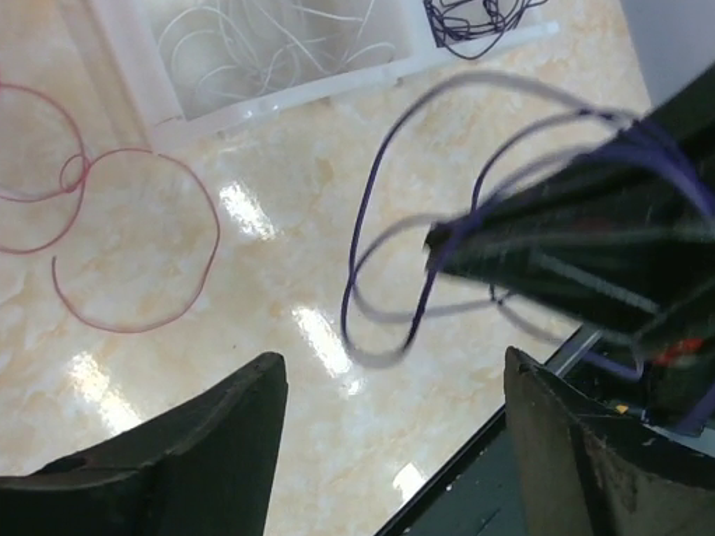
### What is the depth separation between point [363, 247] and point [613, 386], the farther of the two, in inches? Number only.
4.1

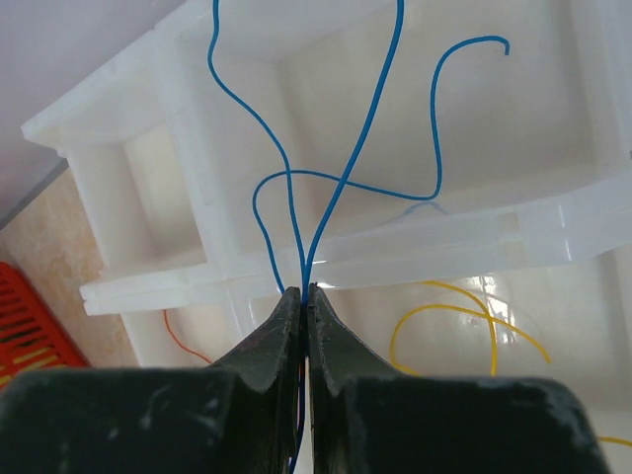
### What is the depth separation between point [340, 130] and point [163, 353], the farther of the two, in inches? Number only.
3.9

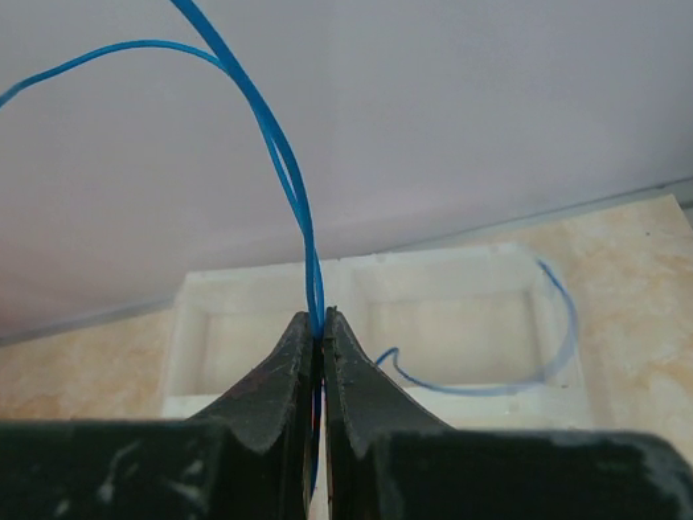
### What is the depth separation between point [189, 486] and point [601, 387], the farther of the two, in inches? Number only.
15.2

